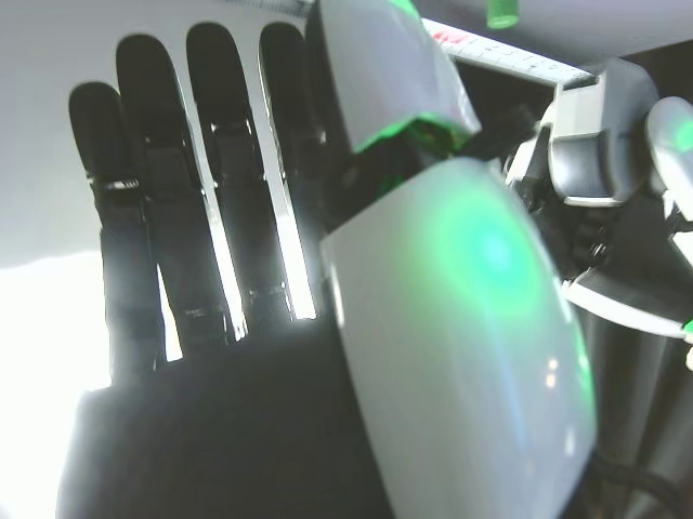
Prompt: Give me the depth of point (27, 173). (Unit: cm)
Response: 23.9

Prompt: Give me the depth of point (44, 257). (Unit: cm)
Response: 25.7

Prompt: Give me the depth of point (103, 75). (Unit: cm)
Response: 25.7

Prompt: Give me the depth of point (56, 81). (Unit: cm)
Response: 23.9

Prompt: Give me the depth of point (3, 361). (Unit: cm)
Response: 25.1

